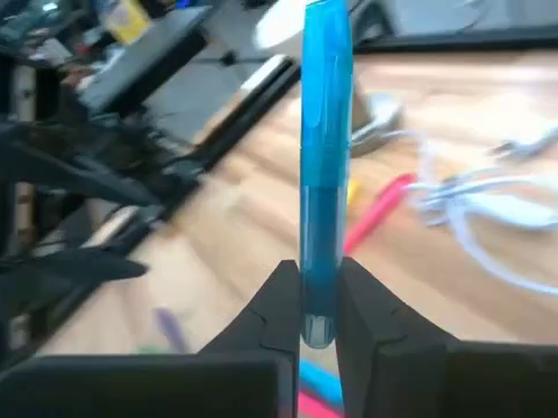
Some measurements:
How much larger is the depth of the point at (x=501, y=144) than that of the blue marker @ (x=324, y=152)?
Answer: 0.254 m.
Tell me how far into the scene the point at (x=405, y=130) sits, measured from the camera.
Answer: 0.427 m.
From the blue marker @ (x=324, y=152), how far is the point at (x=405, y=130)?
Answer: 0.373 m.
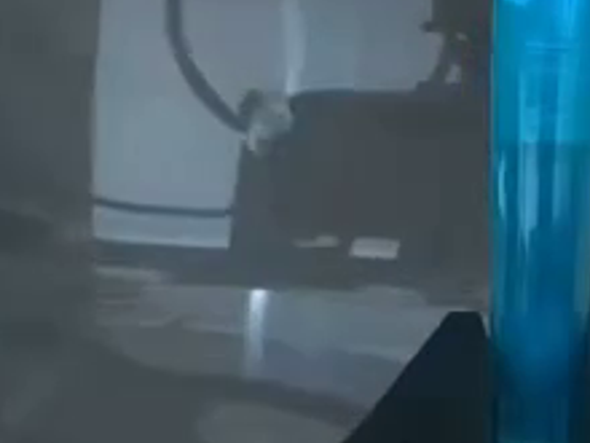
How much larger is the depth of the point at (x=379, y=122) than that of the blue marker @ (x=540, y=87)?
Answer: 0.067 m.
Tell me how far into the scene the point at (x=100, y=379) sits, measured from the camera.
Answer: 0.171 m.
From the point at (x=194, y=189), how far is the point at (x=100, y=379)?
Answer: 0.042 m.
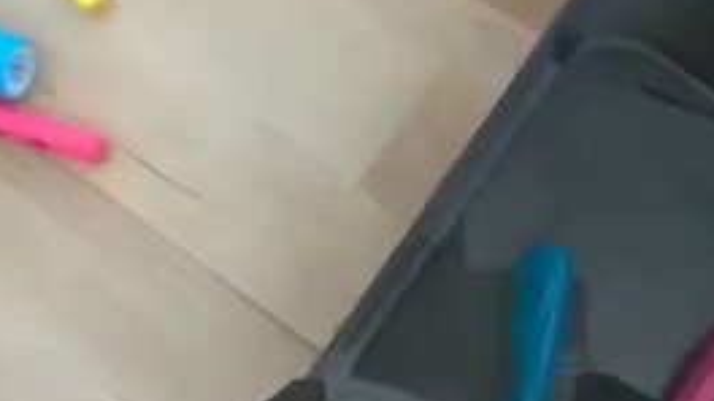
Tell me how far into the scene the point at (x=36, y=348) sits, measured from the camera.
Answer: 0.270 m.
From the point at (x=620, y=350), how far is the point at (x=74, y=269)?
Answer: 0.168 m.
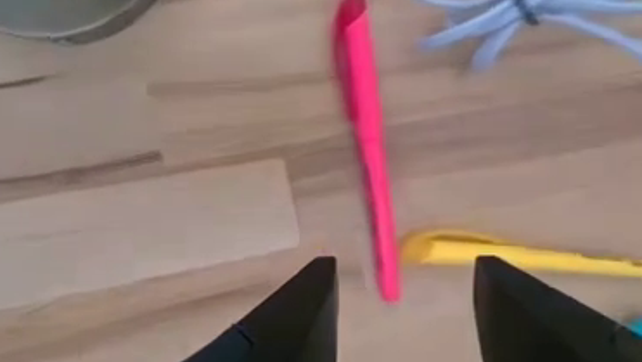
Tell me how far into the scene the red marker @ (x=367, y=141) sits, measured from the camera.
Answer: 0.244 m.
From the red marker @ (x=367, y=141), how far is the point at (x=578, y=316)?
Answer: 0.173 m.
